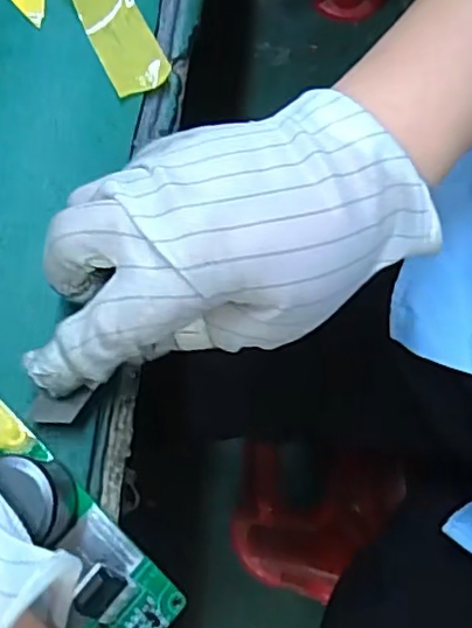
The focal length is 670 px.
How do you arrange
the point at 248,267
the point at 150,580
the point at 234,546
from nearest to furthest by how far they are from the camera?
1. the point at 248,267
2. the point at 150,580
3. the point at 234,546

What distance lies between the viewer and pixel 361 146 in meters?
0.231

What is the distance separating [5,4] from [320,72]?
941 millimetres

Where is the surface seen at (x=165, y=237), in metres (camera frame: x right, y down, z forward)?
(-0.024, -0.026, 0.217)

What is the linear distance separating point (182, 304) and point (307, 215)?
50 millimetres

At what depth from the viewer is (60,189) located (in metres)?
0.279

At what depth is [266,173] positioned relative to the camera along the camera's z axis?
0.228 m

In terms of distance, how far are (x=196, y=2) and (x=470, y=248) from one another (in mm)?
197

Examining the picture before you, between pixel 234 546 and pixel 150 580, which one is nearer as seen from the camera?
pixel 150 580

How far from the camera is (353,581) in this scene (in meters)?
0.458

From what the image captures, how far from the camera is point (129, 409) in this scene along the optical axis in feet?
0.906

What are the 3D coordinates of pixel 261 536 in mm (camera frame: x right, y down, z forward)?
(25, 258, 859)

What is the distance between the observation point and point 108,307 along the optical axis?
8.69 inches

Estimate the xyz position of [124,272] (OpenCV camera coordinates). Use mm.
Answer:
(-38, -15, 221)

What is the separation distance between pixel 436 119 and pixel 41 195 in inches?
6.31

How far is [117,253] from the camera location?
222 mm

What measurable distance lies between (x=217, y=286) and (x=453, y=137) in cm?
10.7

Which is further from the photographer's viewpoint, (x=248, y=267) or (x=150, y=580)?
(x=150, y=580)

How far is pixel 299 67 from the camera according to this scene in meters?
1.152

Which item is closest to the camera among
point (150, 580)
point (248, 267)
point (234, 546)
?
point (248, 267)

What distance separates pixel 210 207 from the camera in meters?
0.220

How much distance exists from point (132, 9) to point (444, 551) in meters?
0.327
